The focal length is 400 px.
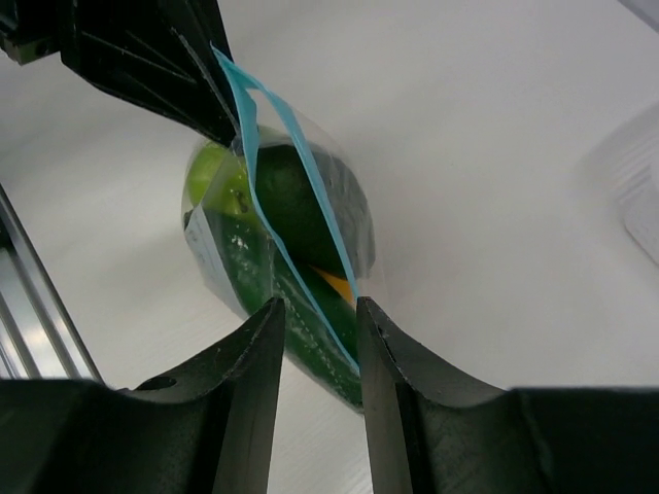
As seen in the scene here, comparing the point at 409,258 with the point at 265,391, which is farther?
the point at 409,258

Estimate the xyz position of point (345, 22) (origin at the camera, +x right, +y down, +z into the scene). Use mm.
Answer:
(19, -273, 478)

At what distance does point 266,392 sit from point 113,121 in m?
0.445

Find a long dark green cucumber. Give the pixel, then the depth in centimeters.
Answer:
(257, 279), 20.9 centimeters

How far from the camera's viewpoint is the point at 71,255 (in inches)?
15.74

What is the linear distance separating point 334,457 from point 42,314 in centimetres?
30.4

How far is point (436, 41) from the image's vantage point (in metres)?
0.467

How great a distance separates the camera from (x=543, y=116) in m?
0.434

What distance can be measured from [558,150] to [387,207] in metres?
0.193

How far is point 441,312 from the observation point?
0.375 metres

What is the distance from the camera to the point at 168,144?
17.09 inches

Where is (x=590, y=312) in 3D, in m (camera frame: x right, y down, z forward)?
(0.243, 0.058, 0.371)

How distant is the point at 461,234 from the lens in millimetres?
397

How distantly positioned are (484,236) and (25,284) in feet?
1.488

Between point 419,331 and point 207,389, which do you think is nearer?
point 207,389

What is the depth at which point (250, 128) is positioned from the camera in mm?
178

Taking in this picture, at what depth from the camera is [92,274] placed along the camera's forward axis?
394mm

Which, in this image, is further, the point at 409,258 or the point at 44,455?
the point at 409,258
